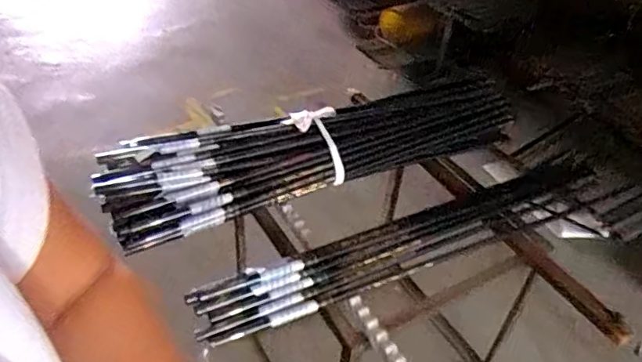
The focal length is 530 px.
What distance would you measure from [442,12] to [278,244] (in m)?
1.472

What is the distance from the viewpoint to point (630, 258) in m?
1.705

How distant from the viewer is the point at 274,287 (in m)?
0.946

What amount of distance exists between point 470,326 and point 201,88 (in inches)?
65.16

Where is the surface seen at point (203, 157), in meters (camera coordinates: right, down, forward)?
(-0.231, -0.046, 1.037)

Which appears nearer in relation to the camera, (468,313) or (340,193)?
(468,313)

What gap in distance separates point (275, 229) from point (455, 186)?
1.440 ft

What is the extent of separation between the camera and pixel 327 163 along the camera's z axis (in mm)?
1112

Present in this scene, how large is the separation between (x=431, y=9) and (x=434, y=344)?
1399mm

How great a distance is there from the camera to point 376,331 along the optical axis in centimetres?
90.6

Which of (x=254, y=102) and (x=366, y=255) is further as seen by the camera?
(x=254, y=102)

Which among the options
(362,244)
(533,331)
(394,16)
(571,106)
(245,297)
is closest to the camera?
(245,297)

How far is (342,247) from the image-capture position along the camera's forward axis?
102.8cm

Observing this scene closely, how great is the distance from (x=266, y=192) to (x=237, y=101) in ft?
4.931

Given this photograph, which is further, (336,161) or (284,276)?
(336,161)

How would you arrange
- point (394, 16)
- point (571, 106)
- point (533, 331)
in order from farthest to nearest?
point (394, 16) > point (571, 106) > point (533, 331)

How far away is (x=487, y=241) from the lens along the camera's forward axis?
1107 millimetres

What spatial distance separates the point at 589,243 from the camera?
70.20 inches

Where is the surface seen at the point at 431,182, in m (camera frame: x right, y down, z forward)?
(0.467, 0.005, 2.231)

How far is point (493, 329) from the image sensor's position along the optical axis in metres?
1.425

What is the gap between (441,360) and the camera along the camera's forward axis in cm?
147.6

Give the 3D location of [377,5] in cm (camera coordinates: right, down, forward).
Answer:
(28.8, -89.1, 266.7)

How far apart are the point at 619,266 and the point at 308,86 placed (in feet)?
4.997
